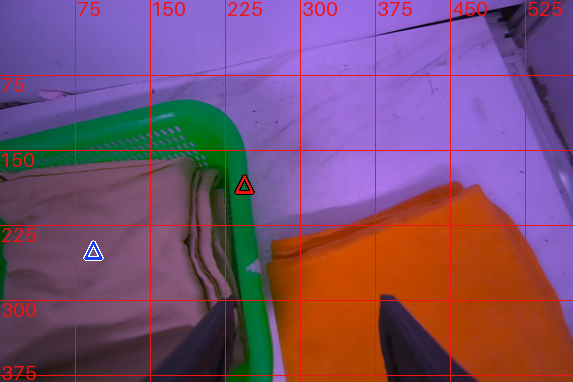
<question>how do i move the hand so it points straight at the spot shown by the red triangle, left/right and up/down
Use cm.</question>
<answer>left 5.4cm and up 0.5cm</answer>
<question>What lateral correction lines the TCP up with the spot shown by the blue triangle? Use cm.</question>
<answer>left 22.9cm</answer>
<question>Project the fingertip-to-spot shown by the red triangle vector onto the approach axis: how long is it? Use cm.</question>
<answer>10.8cm</answer>
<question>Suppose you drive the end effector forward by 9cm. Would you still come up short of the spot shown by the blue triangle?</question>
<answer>yes</answer>
